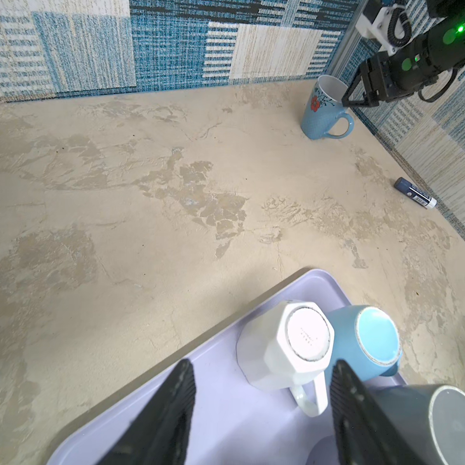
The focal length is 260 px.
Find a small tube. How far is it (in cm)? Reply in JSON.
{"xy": [415, 193], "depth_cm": 59.6}
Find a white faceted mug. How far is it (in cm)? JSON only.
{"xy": [287, 347], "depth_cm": 23.6}
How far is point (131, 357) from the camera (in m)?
0.288
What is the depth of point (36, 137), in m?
0.377
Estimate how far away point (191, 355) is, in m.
0.296
